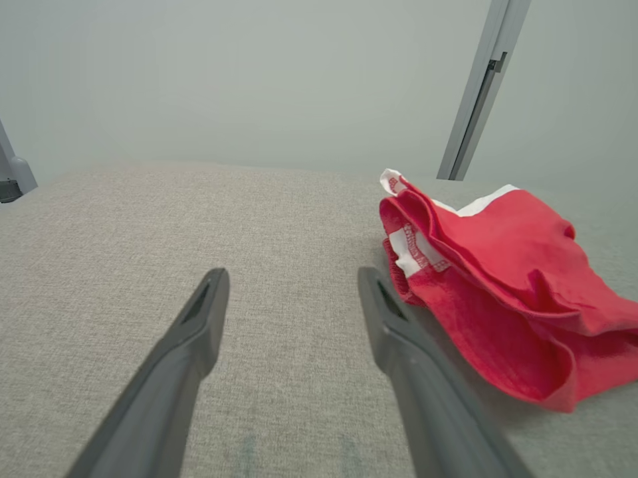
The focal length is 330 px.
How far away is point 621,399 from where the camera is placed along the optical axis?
187 mm

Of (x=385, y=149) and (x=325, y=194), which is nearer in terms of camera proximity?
(x=325, y=194)

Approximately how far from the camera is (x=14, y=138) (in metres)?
0.634

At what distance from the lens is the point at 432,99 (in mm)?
619

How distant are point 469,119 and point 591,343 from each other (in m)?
0.589

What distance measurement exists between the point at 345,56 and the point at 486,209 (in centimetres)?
44.1

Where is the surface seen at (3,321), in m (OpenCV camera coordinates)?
(-0.204, 0.054, 0.197)

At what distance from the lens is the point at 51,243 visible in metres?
0.262

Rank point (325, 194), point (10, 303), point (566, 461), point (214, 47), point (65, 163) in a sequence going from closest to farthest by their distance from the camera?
point (566, 461)
point (10, 303)
point (325, 194)
point (214, 47)
point (65, 163)

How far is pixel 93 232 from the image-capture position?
0.906ft

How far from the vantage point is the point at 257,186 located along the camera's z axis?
0.373m

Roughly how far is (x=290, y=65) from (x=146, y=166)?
0.324m

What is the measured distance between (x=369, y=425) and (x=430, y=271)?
0.292 feet

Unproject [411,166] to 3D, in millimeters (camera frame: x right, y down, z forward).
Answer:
(191, -151, 696)

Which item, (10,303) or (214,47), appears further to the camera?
(214,47)

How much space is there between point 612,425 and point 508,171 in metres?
0.641

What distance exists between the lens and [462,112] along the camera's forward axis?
64.0 centimetres

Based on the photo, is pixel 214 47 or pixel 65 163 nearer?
pixel 214 47

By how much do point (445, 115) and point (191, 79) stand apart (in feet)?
1.591

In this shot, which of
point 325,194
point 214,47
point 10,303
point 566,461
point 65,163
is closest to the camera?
point 566,461

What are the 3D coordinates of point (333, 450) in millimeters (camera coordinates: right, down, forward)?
(7, 100, 157)

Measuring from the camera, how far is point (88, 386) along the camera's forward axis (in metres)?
0.169

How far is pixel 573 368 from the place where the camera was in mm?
136
